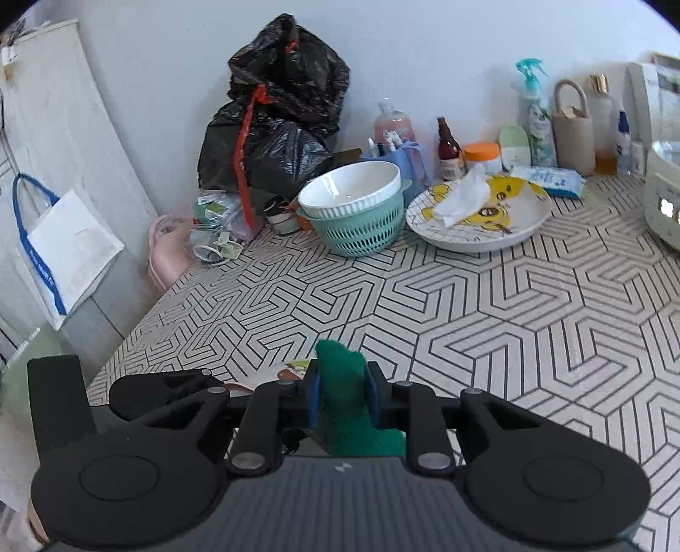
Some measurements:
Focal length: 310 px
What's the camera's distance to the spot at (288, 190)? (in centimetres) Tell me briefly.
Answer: Maybe 53.2 cm.
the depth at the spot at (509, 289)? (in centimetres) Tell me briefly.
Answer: Estimated at 29.9 cm.
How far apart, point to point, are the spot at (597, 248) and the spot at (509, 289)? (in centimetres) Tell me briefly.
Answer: Close to 14.1 cm.
